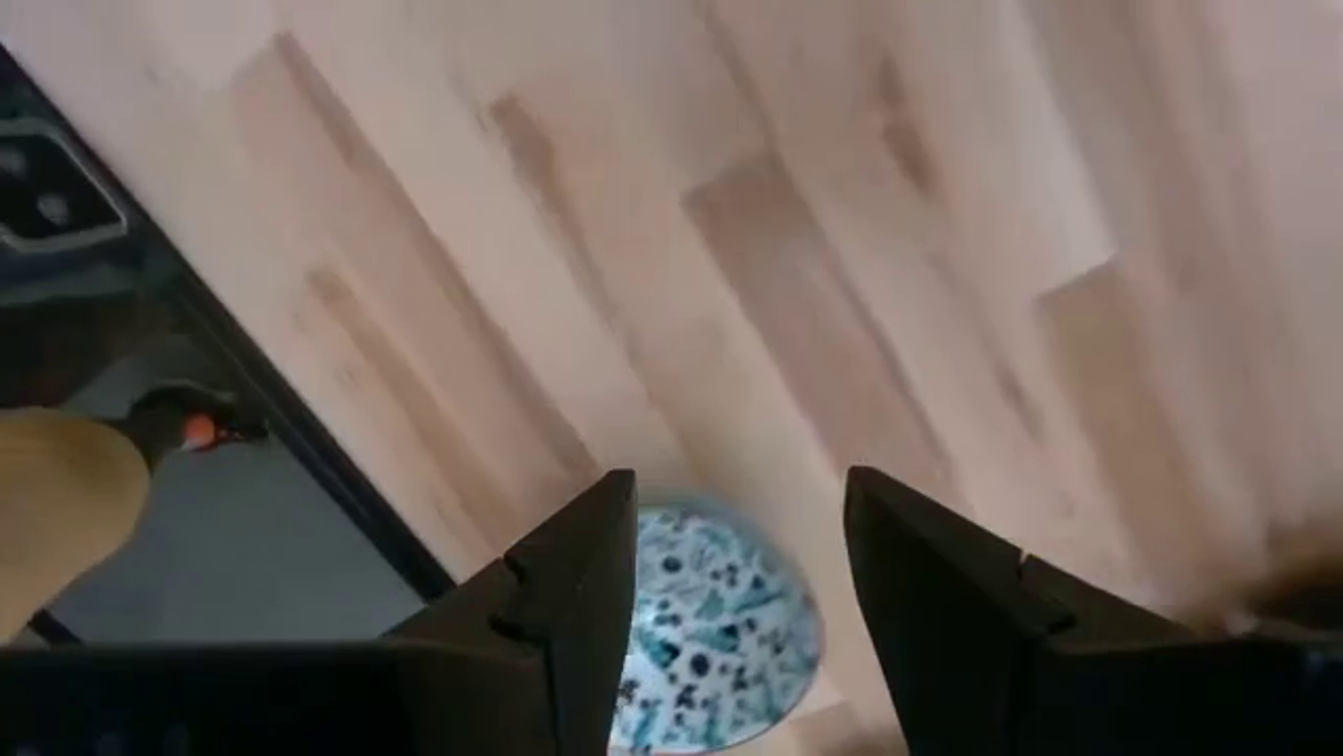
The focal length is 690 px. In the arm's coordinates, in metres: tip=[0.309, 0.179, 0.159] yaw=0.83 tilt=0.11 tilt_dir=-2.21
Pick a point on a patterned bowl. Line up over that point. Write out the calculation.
Patterned bowl: pixel (725, 628)
Going straight down, the gripper lands at: (759, 271)
Error right in the picture ≈ -0.008 m
Error up in the picture ≈ -0.156 m
Picture right, in the arm's axes = (cos(yaw), sin(yaw)) = (cos(0.83), sin(0.83)) = (0.675, 0.738)
Picture up, in the arm's axes = (-sin(yaw), cos(yaw)) = (-0.738, 0.675)
Move = error right * picture right + error up * picture up = -0.008 * (0.675, 0.738) + (-0.156) * (-0.738, 0.675) = (0.110, -0.111) m
Goal = tip + move = (0.309, 0.179) + (0.110, -0.111) = (0.419, 0.068) m
Length of the move = sqrt(0.110^2 + (-0.111)^2) = 0.156 m
Lined up already (within 0.02 m)? 0.156 >= 0.02, so no
